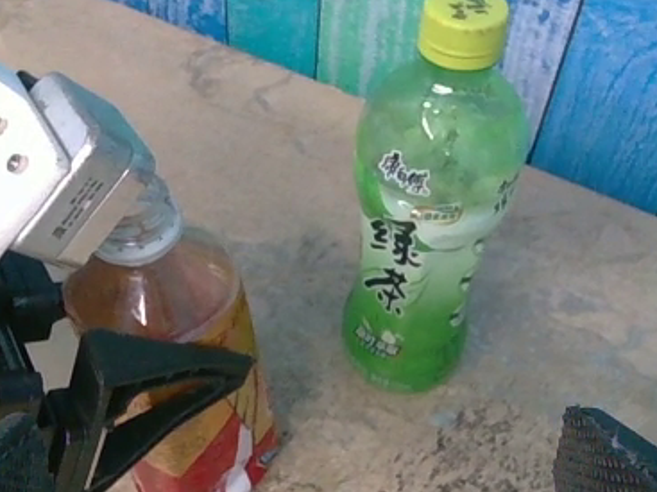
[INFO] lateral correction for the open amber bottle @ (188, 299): left
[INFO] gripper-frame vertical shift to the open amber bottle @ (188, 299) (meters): down 0.066
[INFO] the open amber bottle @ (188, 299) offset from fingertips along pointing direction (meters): 0.129
